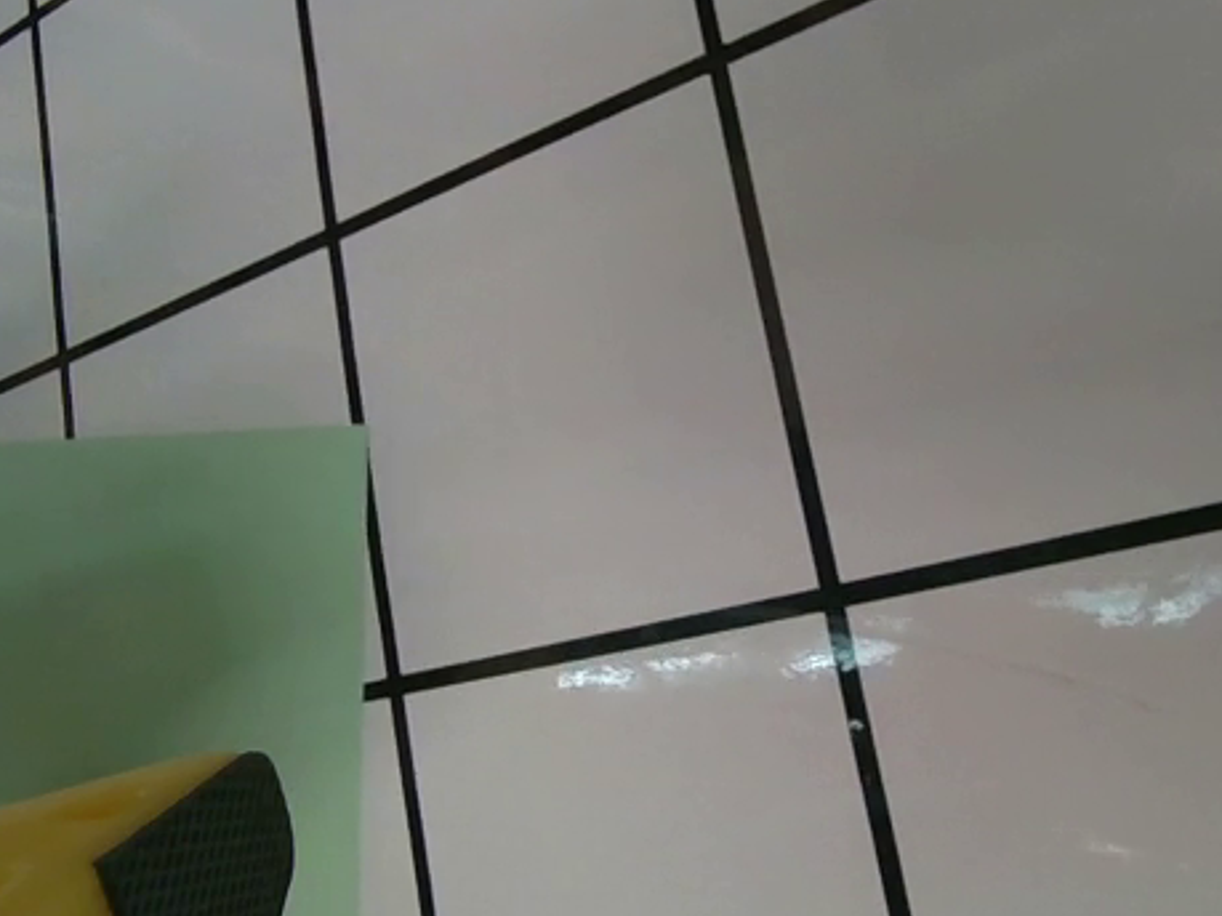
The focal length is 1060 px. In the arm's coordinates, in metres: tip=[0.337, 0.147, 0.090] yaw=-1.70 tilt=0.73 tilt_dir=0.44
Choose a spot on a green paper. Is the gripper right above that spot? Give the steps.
Green paper: at (134, 603)
Going straight down, the gripper lands at: (1006, 696)
Offset right in the image ≈ -0.210 m
Offset up in the image ≈ 0.014 m
Image right, in the arm's axes = (cos(yaw), sin(yaw)) = (cos(-1.70), sin(-1.70)) = (-0.129, -0.992)
Image up, in the arm's axes = (-sin(yaw), cos(yaw)) = (0.992, -0.129)
Move = offset right * image right + offset up * image up = -0.210 * (-0.129, -0.992) + 0.014 * (0.992, -0.129) = (0.041, 0.207) m
New position = tip + move = (0.337, 0.147) + (0.041, 0.207) = (0.378, 0.354) m
Distance to move = sqrt(0.041^2 + 0.207^2) = 0.211 m
Lined up (within 0.02 m)? 0.211 >= 0.02, so no
